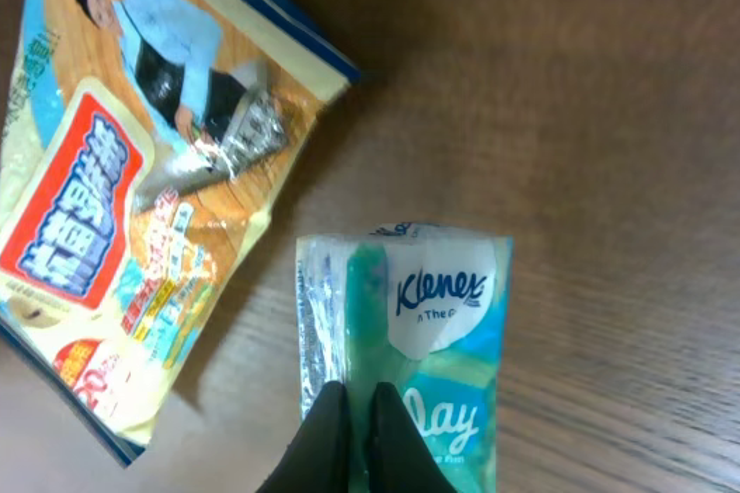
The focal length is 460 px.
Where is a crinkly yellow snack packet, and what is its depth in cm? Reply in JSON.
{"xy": [179, 80], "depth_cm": 14.1}
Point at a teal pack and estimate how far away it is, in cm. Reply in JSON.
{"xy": [403, 288], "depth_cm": 8.9}
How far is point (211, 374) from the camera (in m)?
0.222
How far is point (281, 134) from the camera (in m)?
0.135
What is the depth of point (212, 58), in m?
0.133
